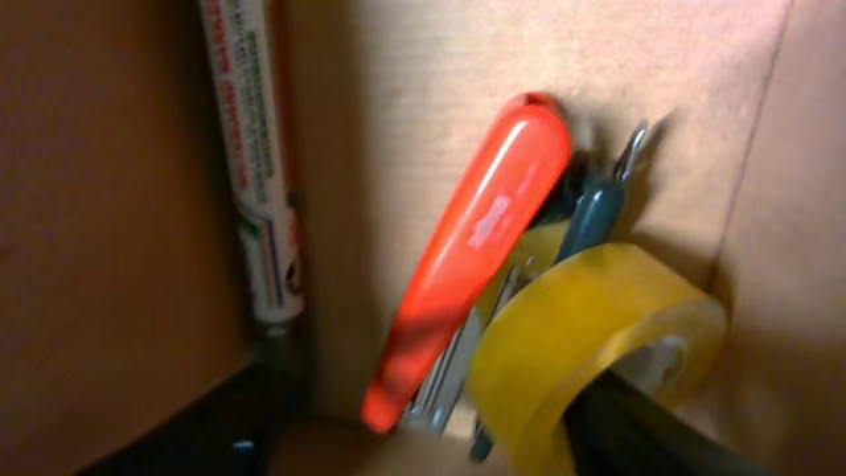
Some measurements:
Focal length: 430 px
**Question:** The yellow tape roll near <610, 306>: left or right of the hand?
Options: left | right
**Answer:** right

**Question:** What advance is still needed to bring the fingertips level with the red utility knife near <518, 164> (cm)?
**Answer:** 1.0 cm

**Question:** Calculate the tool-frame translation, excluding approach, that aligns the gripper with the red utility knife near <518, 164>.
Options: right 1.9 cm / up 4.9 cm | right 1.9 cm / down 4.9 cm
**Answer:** right 1.9 cm / up 4.9 cm

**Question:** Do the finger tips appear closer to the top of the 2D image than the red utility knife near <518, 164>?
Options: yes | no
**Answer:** no

